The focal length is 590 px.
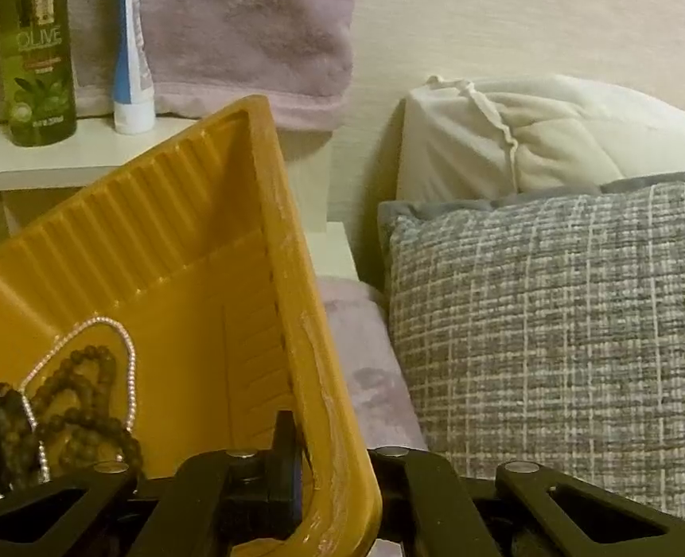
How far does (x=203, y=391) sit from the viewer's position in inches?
9.00

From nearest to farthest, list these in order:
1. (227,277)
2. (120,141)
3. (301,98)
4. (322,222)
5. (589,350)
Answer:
(589,350), (227,277), (120,141), (301,98), (322,222)

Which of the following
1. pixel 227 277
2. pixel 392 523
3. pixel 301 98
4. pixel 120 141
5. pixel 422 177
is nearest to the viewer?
pixel 392 523

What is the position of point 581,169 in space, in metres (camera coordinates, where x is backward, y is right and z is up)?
(-0.337, 0.146, 0.066)

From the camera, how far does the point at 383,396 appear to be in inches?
12.57

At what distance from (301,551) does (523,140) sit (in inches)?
12.75

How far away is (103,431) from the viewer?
231 mm

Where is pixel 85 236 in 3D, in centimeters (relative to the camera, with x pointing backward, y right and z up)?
(-30.8, -14.3, 2.3)

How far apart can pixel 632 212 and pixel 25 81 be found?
0.354 metres

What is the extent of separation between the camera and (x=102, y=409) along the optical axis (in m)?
0.249

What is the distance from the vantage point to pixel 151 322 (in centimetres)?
29.4

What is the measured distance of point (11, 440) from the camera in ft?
0.667

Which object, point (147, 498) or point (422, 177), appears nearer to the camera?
point (147, 498)

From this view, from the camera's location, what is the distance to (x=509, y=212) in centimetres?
33.0

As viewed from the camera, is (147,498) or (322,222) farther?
(322,222)

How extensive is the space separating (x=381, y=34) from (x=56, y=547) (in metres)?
0.426

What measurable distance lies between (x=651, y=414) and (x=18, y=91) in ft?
1.262

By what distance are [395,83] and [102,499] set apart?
421 millimetres

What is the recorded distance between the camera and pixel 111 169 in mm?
327

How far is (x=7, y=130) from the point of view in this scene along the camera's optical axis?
1.170 ft

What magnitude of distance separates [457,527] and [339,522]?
1.03 inches

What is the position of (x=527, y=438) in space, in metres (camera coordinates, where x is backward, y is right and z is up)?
(-0.251, 0.083, -0.071)

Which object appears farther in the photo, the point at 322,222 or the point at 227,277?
the point at 322,222
